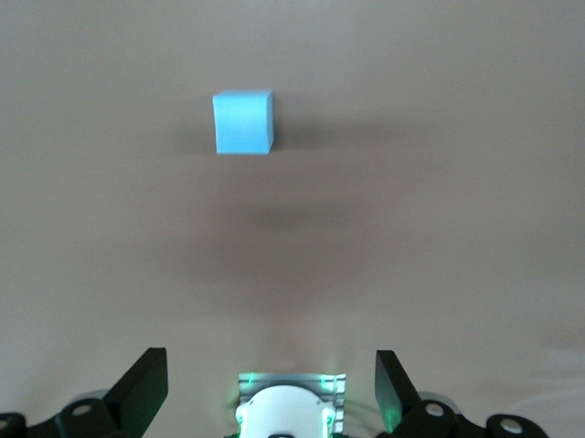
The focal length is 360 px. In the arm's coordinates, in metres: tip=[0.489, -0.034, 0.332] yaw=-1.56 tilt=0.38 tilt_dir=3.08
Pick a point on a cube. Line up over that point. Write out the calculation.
Cube: at (243, 120)
Where the gripper would land: (292, 157)
Error right in the picture ≈ -0.048 m
Error up in the picture ≈ 0.060 m
Picture right, in the arm's axes = (cos(yaw), sin(yaw)) = (cos(-1.56), sin(-1.56)) = (0.011, -1.000)
Picture up, in the arm's axes = (-sin(yaw), cos(yaw)) = (1.000, 0.011)
Move = error right * picture right + error up * picture up = -0.048 * (0.011, -1.000) + 0.060 * (1.000, 0.011) = (0.059, 0.049) m
Goal = tip + move = (0.489, -0.034) + (0.059, 0.049) = (0.548, 0.015) m
Length of the move = sqrt(0.059^2 + 0.049^2) = 0.077 m
Lined up before moving (within 0.02 m)? 0.077 >= 0.02, so no
